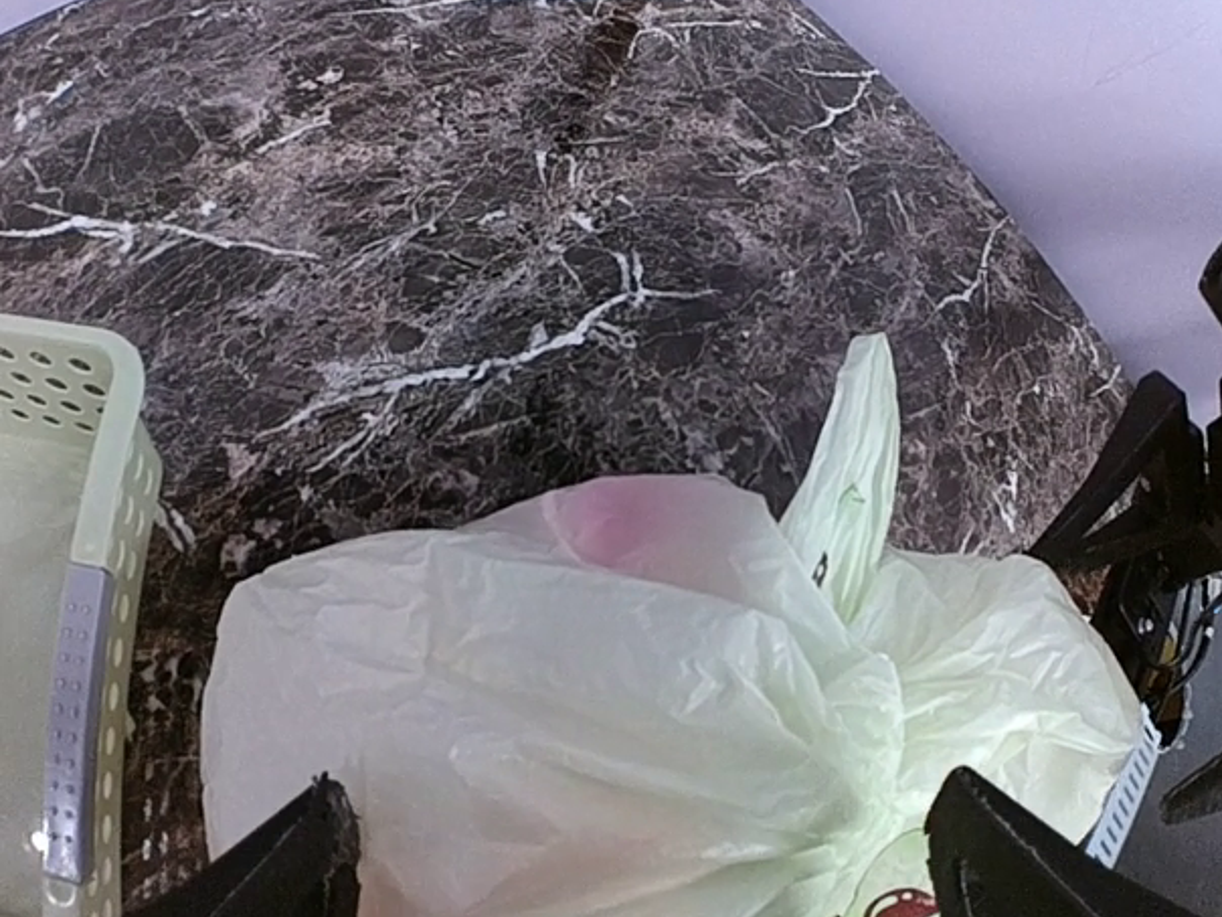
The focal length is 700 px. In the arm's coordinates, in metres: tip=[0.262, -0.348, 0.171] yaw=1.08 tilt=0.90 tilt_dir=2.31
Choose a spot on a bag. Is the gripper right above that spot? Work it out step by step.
Bag: pixel (595, 709)
Where the gripper would land: (595, 809)
Gap right in the image ~ 0.000 m
Gap up in the image ~ 0.018 m
Image right, in the arm's axes = (cos(yaw), sin(yaw)) = (cos(1.08), sin(1.08)) = (0.471, 0.882)
Image up, in the arm's axes = (-sin(yaw), cos(yaw)) = (-0.882, 0.471)
Move = gap right * image right + gap up * image up = 0.000 * (0.471, 0.882) + 0.018 * (-0.882, 0.471) = (-0.016, 0.008) m
New position = tip + move = (0.262, -0.348) + (-0.016, 0.008) = (0.246, -0.340) m
Distance to move = sqrt((-0.016)**2 + 0.008**2) = 0.018 m
Lined up (within 0.02 m)? 0.018 < 0.02, so yes
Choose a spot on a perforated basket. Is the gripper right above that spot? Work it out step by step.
Perforated basket: pixel (69, 379)
Where the gripper would land: (595, 809)
Gap right in the image ~ -0.148 m
Gap up in the image ~ 0.101 m
Image right, in the arm's axes = (cos(yaw), sin(yaw)) = (cos(1.08), sin(1.08)) = (0.471, 0.882)
Image up, in the arm's axes = (-sin(yaw), cos(yaw)) = (-0.882, 0.471)
Move = gap right * image right + gap up * image up = -0.148 * (0.471, 0.882) + 0.101 * (-0.882, 0.471) = (-0.159, -0.083) m
New position = tip + move = (0.262, -0.348) + (-0.159, -0.083) = (0.103, -0.431) m
Distance to move = sqrt((-0.159)**2 + (-0.083)**2) = 0.179 m
Lined up (within 0.02 m)? 0.179 >= 0.02, so no
